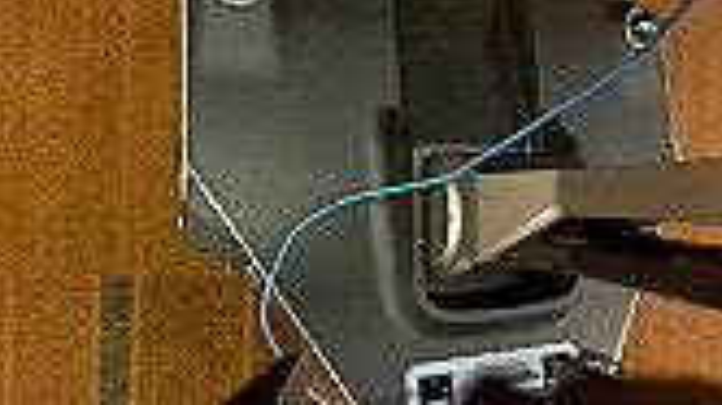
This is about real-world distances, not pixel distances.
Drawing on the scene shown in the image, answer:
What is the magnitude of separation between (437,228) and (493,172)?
72 millimetres

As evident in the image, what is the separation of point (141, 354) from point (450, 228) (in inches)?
22.71

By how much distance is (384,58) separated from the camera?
0.448 m

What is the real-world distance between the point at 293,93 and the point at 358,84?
7.3 cm

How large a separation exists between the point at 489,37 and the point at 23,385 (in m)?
0.865

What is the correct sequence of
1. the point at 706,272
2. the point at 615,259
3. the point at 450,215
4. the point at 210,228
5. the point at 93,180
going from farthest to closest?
the point at 93,180 → the point at 210,228 → the point at 450,215 → the point at 615,259 → the point at 706,272

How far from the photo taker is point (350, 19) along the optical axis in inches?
17.42

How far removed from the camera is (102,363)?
0.635 metres

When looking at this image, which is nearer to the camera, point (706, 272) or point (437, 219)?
point (706, 272)

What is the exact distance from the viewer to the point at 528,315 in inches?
18.07

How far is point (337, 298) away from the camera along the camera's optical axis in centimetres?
39.2

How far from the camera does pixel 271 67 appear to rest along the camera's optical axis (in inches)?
16.25

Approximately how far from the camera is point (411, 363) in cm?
40.9

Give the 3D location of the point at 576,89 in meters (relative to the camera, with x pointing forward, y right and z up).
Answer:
(0.519, 0.284, 0.149)

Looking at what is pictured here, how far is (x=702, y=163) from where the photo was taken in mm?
191

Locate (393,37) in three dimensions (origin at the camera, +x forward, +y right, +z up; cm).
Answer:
(45.2, 3.7, 19.0)

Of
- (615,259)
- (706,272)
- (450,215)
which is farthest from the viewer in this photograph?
(450,215)

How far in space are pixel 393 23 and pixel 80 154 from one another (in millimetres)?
526

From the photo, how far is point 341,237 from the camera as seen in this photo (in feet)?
1.296

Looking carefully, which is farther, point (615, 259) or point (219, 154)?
point (219, 154)

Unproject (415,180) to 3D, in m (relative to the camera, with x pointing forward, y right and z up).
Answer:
(0.385, 0.053, 0.021)

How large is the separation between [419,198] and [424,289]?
0.300ft

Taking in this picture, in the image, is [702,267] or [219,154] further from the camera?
[219,154]
